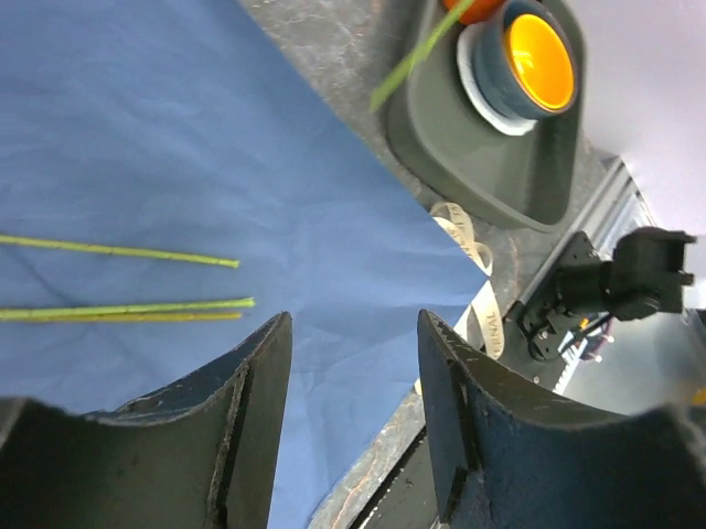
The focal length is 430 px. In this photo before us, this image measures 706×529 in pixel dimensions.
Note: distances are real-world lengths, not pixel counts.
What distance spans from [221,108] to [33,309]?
0.202 meters

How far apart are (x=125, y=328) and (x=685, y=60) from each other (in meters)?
0.748

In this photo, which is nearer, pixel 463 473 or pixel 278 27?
pixel 463 473

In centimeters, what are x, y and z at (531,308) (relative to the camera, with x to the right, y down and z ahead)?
(20.7, 5.0, 51.9)

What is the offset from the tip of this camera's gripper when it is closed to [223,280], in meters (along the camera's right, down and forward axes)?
(-0.104, -0.008, 0.187)

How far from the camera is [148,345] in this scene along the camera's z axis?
301 millimetres

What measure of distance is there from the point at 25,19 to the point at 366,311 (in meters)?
0.329

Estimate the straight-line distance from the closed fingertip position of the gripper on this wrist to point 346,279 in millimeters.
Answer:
243

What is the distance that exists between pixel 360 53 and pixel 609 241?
0.473m

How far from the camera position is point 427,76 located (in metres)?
0.493

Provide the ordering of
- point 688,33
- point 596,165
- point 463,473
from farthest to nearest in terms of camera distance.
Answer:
point 596,165 > point 688,33 > point 463,473

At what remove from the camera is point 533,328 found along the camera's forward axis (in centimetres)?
51.4

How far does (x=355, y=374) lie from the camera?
14.62 inches

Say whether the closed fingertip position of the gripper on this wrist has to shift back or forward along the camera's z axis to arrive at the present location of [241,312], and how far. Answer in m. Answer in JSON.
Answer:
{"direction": "forward", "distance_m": 0.190}

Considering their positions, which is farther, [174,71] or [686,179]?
[686,179]

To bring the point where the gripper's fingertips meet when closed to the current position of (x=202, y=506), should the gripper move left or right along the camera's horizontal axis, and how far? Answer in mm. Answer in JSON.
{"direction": "left", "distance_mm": 23}

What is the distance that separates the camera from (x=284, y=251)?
14.47 inches

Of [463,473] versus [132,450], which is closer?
[132,450]

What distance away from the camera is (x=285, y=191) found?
37.6cm

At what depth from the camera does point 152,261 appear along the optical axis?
1.021 ft

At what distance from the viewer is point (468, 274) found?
0.429m

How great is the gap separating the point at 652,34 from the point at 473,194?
1.368ft

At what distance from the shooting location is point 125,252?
0.984 ft

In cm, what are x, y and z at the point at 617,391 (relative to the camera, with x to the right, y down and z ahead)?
(36.2, 17.6, 60.0)

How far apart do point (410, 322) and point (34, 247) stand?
11.43 inches

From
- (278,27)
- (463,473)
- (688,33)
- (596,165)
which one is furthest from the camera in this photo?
(596,165)

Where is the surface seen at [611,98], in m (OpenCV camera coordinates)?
(0.395, -0.263, 0.669)
